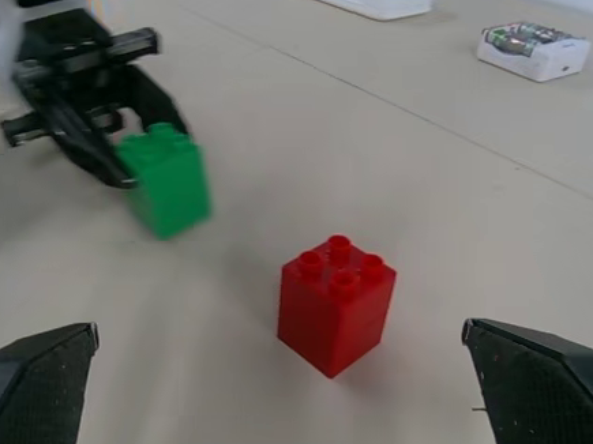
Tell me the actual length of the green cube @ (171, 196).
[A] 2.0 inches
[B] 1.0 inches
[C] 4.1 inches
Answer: A
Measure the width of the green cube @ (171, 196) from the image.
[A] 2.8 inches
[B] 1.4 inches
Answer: B
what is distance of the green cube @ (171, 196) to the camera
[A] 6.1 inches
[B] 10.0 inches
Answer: B
